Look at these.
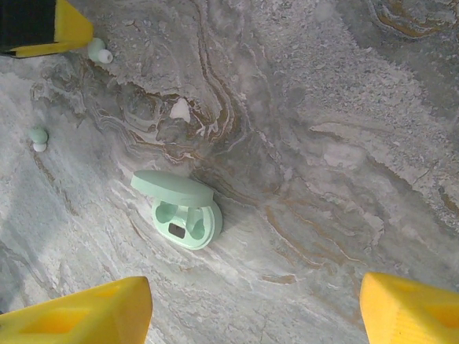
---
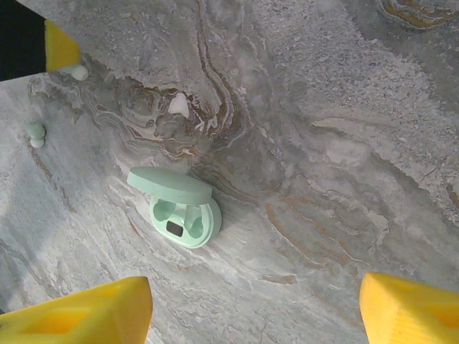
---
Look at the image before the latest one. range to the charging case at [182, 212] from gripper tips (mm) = 141
